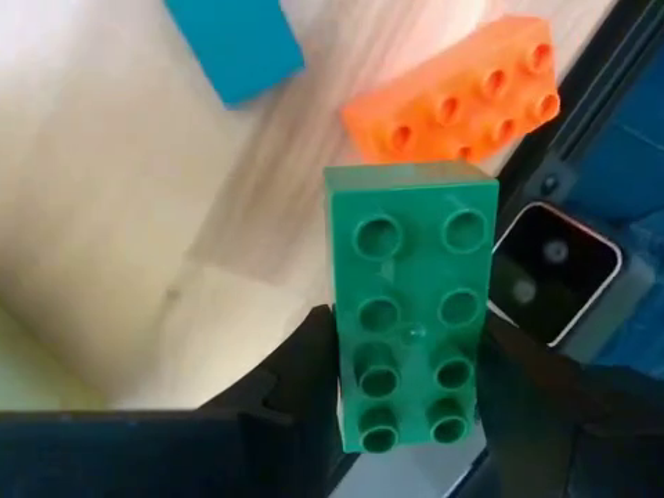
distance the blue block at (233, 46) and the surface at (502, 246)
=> 0.119 m
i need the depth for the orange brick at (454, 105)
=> 0.130 m
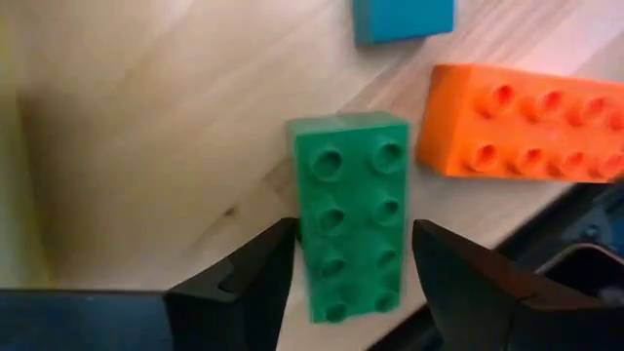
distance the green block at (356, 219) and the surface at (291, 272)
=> 0.026 m
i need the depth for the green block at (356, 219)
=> 0.093 m
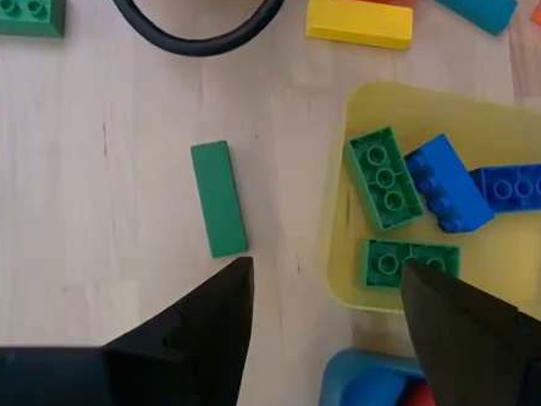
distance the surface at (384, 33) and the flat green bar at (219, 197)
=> 0.162 m
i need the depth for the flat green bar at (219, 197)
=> 0.257 m
